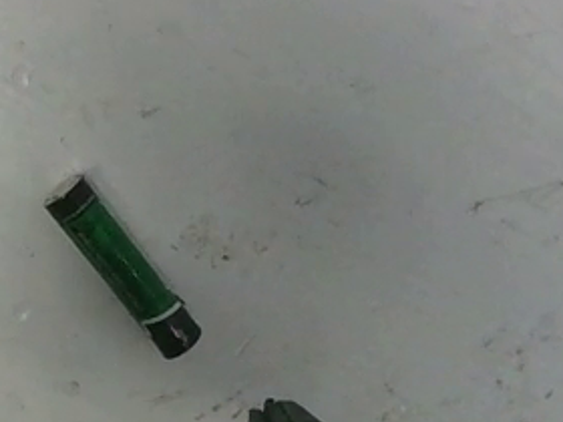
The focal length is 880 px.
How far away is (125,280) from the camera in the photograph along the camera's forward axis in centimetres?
17.5

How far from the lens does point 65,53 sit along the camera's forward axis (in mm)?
167

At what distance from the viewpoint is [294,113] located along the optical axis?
179 mm

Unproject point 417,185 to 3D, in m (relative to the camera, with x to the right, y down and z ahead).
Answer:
(0.027, -0.005, 0.188)

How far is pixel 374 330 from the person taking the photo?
197mm

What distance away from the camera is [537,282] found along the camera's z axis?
7.88 inches

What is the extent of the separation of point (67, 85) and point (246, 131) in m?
0.037

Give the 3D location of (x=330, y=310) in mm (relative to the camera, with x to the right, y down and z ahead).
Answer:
(10, 22, 194)

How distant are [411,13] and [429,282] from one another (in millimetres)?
57

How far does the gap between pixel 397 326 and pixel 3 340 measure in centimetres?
8.7

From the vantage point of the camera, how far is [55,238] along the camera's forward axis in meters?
0.178

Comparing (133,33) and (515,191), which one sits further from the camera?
(515,191)

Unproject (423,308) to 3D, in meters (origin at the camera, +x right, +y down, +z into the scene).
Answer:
(0.030, 0.022, 0.197)

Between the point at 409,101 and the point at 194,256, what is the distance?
53 millimetres

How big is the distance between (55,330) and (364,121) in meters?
0.078

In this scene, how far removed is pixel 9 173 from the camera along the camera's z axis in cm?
17.2

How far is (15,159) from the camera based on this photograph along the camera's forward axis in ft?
0.563

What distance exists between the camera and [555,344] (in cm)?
20.6

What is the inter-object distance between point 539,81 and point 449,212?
3.0 cm
